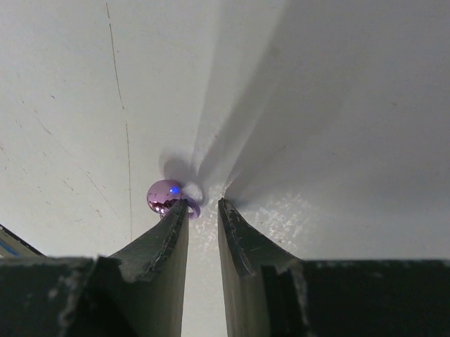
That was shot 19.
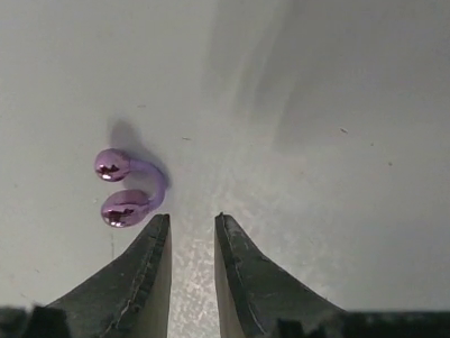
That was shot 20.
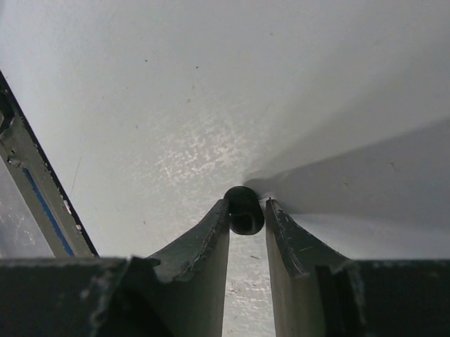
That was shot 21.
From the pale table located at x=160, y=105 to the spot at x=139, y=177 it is 65 mm.
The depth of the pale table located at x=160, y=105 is 177 mm.
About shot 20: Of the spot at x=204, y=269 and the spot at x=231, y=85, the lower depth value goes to the spot at x=231, y=85.
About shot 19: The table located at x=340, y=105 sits 97 mm from the camera.
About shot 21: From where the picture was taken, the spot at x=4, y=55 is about 294 mm away.
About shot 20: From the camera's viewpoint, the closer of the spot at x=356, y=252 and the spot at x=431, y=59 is the spot at x=431, y=59.
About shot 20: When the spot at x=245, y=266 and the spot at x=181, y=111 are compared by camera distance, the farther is the spot at x=181, y=111.
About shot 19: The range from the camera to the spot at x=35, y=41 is 139 mm.
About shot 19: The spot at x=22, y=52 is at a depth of 149 mm.
